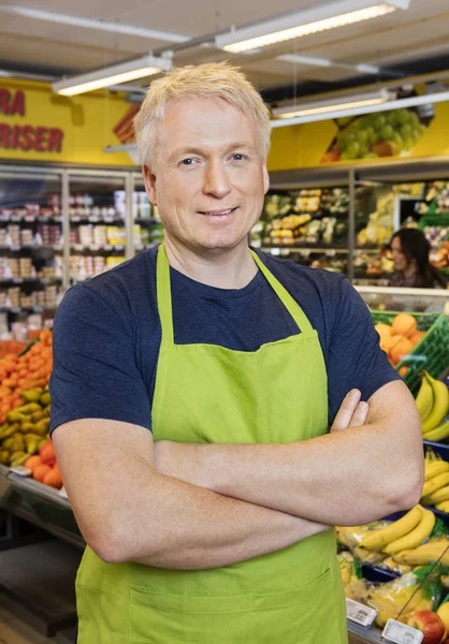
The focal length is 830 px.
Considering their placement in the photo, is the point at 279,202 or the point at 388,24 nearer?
the point at 388,24

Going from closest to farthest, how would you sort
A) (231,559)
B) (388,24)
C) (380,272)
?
(231,559) < (388,24) < (380,272)

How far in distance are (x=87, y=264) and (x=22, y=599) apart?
5530mm

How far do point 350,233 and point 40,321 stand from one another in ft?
10.9

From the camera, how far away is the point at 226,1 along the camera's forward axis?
618cm

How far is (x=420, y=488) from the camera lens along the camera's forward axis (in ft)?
4.95

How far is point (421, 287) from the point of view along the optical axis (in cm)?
672

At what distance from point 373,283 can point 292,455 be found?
279 inches

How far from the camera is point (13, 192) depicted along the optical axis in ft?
27.5

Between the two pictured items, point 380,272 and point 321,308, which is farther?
point 380,272

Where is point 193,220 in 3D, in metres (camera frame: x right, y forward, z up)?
(-0.05, 1.47, 0.18)

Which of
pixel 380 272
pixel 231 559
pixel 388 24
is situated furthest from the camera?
pixel 380 272

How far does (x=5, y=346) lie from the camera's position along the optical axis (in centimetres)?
634

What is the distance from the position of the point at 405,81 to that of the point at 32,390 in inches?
209

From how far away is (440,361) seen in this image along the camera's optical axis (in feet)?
10.4

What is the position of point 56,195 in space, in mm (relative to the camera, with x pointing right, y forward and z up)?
(-1739, 8602, 1306)

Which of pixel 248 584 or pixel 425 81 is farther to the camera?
pixel 425 81

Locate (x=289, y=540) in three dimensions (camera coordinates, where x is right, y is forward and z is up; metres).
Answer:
(0.11, 1.45, -0.38)

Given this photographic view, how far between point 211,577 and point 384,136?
24.8ft

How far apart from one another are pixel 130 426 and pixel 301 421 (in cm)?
35

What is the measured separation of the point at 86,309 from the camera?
1.45 metres

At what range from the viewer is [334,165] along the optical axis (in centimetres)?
867

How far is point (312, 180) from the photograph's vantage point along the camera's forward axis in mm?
9125
